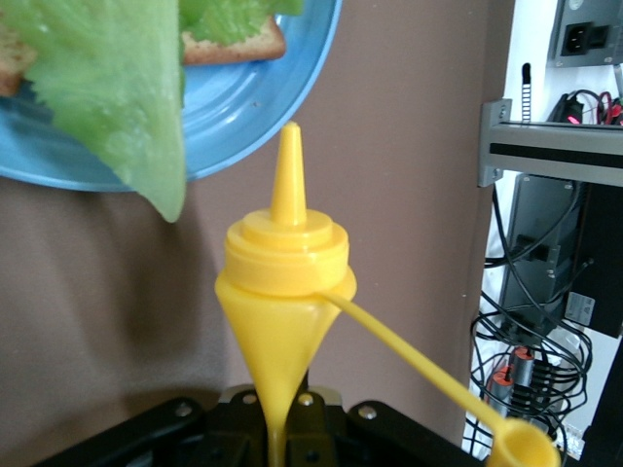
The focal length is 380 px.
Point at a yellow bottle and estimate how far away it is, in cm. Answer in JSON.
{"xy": [286, 252], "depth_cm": 10.5}
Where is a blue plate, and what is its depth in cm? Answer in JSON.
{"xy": [237, 104], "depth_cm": 17.9}
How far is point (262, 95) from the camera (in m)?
0.182
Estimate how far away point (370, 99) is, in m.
0.255
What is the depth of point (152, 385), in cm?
20.0
